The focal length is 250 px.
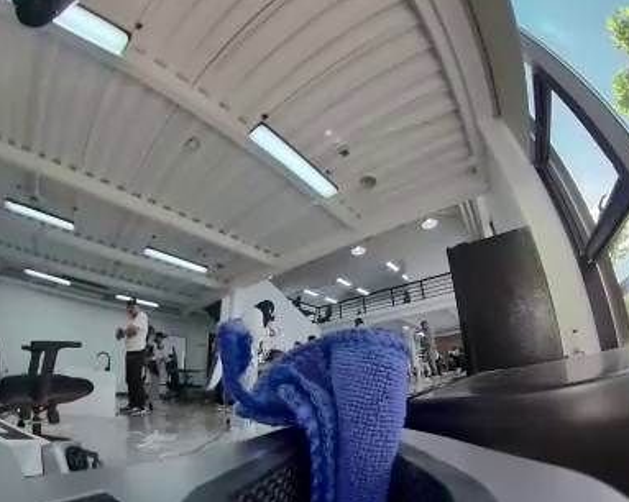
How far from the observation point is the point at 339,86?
7.269 ft

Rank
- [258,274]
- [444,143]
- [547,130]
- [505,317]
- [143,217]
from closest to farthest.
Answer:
[505,317] → [547,130] → [444,143] → [143,217] → [258,274]

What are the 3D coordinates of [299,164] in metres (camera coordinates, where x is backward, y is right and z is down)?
(-2.620, -0.162, -0.911)

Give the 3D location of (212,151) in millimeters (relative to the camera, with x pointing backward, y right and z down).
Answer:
(-2826, -1191, -1182)

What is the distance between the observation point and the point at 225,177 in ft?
10.54

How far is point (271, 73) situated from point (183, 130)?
3.737ft

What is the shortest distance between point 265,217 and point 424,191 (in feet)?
8.01

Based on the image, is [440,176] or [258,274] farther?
[258,274]

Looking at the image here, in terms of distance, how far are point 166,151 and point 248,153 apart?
983 millimetres

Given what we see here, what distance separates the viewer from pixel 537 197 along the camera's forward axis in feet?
4.78

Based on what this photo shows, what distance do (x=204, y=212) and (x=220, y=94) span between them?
1.95 m

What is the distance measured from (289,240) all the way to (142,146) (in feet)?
8.92

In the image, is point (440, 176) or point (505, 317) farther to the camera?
point (440, 176)

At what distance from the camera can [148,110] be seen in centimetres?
225.1

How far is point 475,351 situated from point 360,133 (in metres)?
2.53

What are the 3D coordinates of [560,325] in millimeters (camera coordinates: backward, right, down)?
(-1055, 1531, 398)

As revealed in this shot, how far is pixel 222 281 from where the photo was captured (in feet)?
18.58

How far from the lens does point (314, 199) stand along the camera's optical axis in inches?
138.69

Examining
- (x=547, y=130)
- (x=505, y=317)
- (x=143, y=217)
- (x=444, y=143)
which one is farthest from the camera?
(x=143, y=217)

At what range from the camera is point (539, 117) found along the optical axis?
1.19 metres

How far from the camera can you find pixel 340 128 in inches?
103.62

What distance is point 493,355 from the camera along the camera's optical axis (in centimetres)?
79.3

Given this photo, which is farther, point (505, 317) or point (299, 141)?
point (299, 141)
